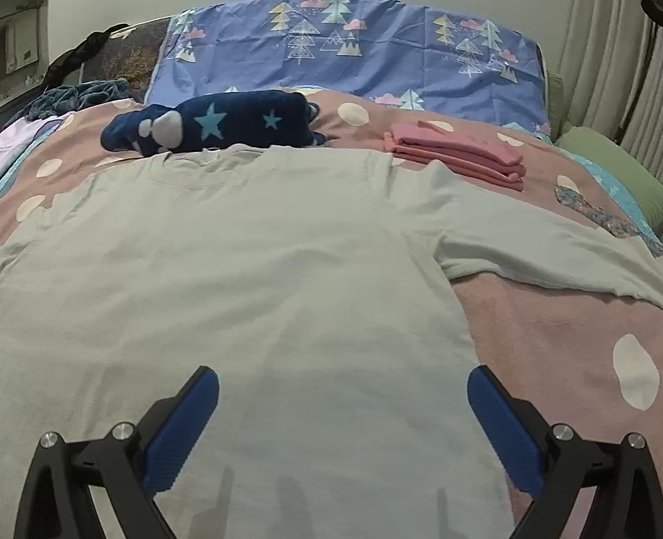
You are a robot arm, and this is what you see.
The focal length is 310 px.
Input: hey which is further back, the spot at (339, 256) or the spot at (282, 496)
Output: The spot at (339, 256).
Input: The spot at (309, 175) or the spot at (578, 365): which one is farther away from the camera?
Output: The spot at (309, 175).
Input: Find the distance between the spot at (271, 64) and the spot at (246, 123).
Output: Around 68.2 centimetres.
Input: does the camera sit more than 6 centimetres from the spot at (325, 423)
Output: Yes.
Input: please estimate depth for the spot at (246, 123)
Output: Around 37.9 centimetres.
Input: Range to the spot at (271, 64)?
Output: Around 84.5 centimetres.
